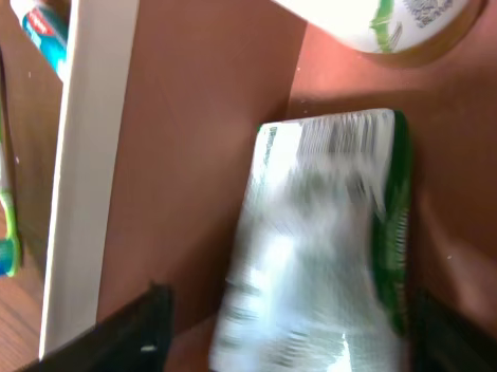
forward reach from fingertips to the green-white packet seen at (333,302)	11mm
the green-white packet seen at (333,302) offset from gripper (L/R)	14mm to the right
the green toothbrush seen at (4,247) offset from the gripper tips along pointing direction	148mm
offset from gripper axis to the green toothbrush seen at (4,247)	223mm to the left, then 81mm down
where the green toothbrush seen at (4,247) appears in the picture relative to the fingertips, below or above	above
